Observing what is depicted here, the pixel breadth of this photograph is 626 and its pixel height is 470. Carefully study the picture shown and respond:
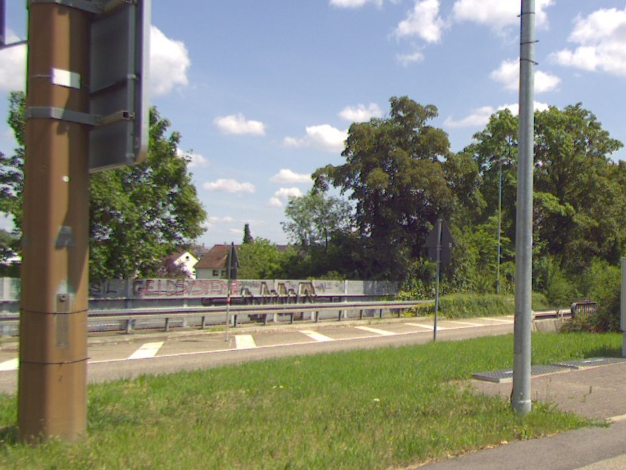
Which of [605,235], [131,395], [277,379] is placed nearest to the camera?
[131,395]

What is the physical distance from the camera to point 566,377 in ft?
26.0

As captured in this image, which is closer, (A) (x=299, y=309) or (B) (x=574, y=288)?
(A) (x=299, y=309)

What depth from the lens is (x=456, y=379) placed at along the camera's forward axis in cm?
790

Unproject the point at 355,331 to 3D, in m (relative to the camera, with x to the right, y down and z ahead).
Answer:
(1.53, 3.23, 24.09)

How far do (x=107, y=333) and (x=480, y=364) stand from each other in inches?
608

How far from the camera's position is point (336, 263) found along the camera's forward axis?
32174mm

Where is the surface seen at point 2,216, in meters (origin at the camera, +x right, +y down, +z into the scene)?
(-8.44, -0.46, 20.68)

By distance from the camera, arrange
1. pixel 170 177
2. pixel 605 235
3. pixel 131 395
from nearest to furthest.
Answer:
1. pixel 131 395
2. pixel 170 177
3. pixel 605 235

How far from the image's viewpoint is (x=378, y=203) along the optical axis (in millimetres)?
32989

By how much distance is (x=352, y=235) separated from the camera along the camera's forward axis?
108 feet

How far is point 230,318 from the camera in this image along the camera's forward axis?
25350 mm

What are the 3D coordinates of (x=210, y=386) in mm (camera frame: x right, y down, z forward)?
(-1208, 1760, 8536)

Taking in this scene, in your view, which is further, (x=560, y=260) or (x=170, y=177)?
(x=560, y=260)

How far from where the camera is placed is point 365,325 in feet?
89.3

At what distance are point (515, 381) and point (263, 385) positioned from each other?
302 cm

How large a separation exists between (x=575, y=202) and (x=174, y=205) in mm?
31498

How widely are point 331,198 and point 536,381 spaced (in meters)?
28.7

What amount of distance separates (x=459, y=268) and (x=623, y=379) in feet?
93.1

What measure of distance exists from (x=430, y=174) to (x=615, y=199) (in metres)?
19.0

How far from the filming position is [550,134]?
142ft

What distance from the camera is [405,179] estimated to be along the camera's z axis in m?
30.2

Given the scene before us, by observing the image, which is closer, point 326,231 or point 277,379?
point 277,379
